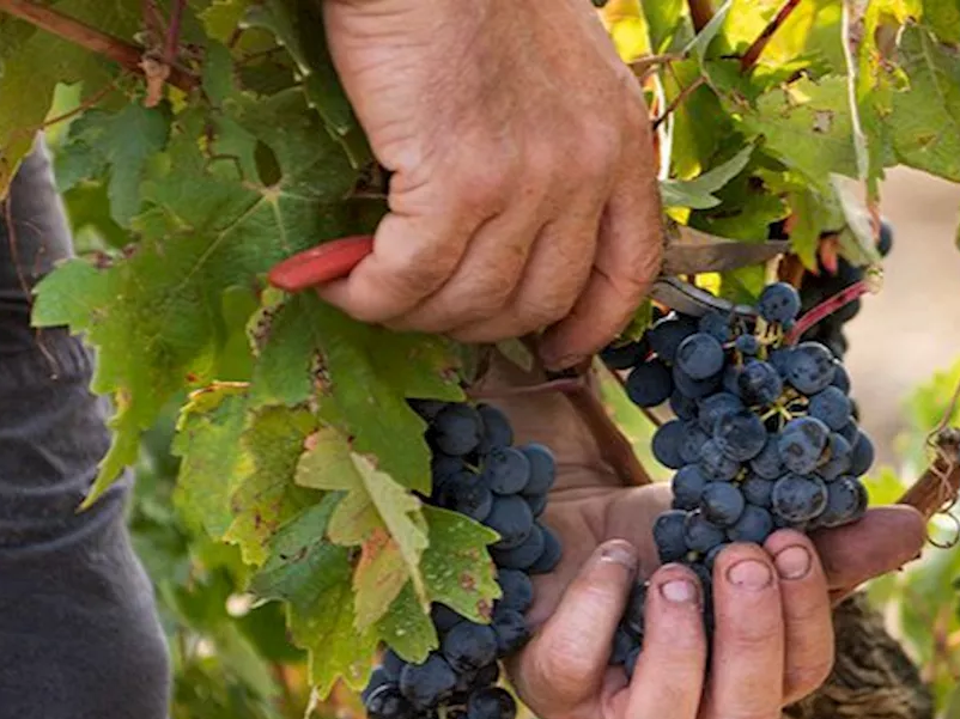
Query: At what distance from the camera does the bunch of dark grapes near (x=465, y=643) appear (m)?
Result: About 1.120 m
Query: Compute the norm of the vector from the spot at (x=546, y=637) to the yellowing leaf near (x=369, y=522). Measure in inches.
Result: About 3.2 in
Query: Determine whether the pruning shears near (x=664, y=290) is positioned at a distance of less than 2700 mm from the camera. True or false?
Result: True
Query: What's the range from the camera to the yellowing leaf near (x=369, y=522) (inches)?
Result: About 42.4 in
